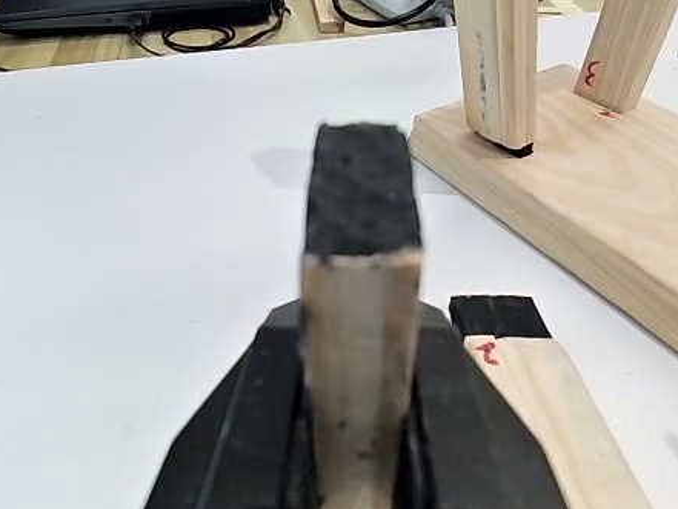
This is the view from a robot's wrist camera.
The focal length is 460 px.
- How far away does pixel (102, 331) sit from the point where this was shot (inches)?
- ~7.3in
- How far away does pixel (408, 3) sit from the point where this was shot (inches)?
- ~17.4in
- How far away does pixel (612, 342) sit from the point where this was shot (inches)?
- ~7.1in
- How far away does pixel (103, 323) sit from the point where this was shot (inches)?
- ~7.4in
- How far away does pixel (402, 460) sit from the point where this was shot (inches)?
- ~2.4in
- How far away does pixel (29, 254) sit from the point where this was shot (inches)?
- ~8.5in
